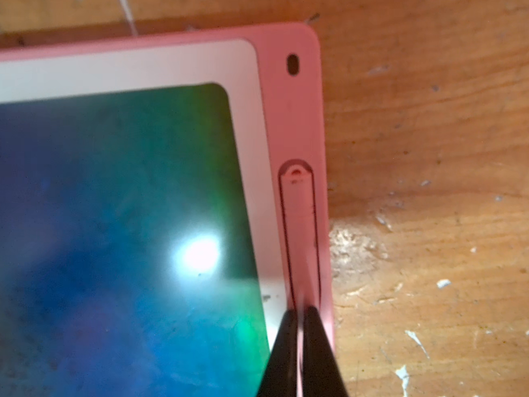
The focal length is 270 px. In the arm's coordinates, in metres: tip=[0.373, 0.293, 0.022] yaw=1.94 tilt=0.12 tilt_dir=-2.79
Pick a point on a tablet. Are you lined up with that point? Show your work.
Tablet: at (108, 291)
Where the gripper would land: (304, 310)
Error right in the image ≈ -0.068 m
Error up in the image ≈ 0.011 m
Image right, in the arm's axes = (cos(yaw), sin(yaw)) = (cos(1.94), sin(1.94)) = (-0.361, 0.933)
Image up, in the arm's axes = (-sin(yaw), cos(yaw)) = (-0.933, -0.361)
Move = error right * image right + error up * image up = -0.068 * (-0.361, 0.933) + 0.011 * (-0.933, -0.361) = (0.014, -0.067) m
Goal = tip + move = (0.373, 0.293) + (0.014, -0.067) = (0.387, 0.226) m
Distance to move = sqrt(0.014^2 + (-0.067)^2) = 0.068 m
Lined up (within 0.02 m)? 0.068 >= 0.02, so no
